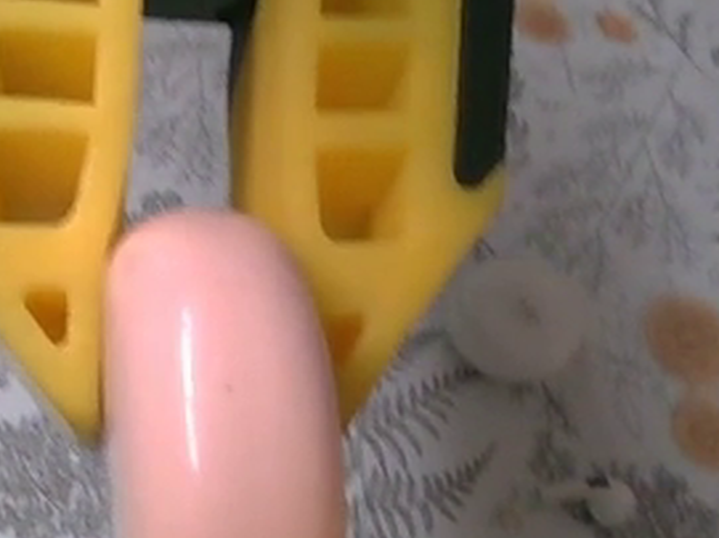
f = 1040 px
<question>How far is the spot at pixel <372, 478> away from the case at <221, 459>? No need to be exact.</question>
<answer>28 cm</answer>
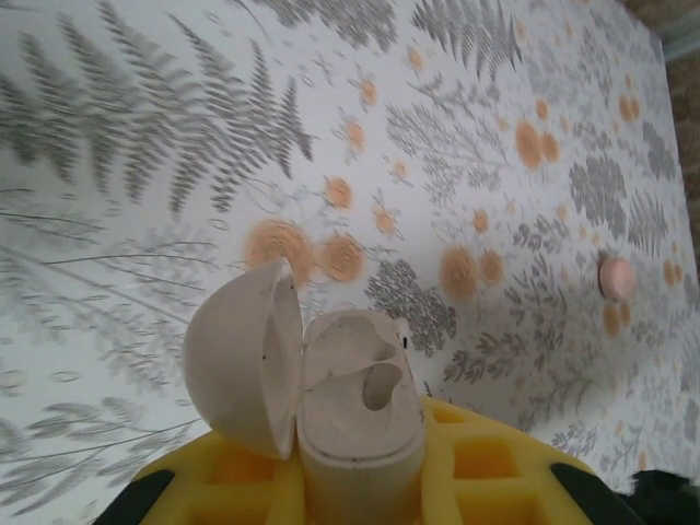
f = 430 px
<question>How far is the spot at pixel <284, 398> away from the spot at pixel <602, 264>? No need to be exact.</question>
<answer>49 cm</answer>
